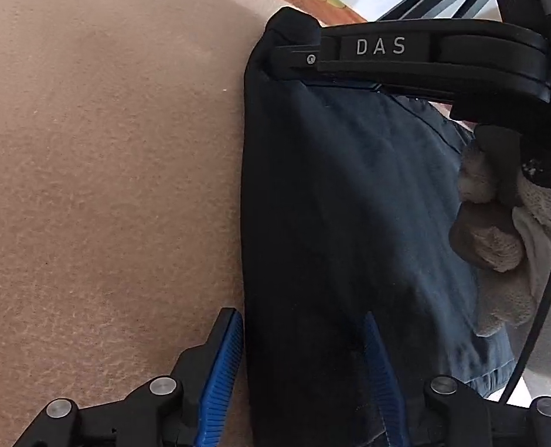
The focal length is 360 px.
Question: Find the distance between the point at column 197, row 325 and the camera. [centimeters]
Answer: approximately 15.3 cm

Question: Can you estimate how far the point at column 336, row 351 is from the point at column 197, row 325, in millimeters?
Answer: approximately 62 mm

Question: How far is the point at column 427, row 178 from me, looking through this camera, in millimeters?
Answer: approximately 264 mm

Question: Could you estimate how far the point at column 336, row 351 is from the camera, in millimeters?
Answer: approximately 150 mm

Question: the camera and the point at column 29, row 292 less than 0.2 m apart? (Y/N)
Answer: Y

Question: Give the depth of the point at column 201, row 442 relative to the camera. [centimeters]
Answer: approximately 6.9 cm

